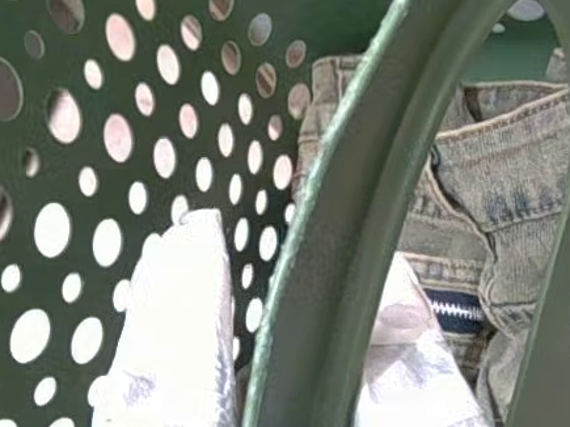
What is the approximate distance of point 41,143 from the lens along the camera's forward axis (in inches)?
10.40

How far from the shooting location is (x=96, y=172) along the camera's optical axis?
282 mm

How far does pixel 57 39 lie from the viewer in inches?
10.55

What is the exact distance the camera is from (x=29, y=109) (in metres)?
0.26

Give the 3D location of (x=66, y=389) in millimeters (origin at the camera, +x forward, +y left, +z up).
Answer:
(275, 74, -59)

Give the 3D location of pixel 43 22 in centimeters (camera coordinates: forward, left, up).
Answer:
(26.3, 7.6, 6.0)

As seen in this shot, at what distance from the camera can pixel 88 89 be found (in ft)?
0.92

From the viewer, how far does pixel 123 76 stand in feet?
0.97

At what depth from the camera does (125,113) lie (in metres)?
0.30

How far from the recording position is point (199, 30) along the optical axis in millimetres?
329

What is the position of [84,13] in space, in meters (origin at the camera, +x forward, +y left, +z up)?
(0.277, 0.066, 0.065)

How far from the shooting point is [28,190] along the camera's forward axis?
261mm
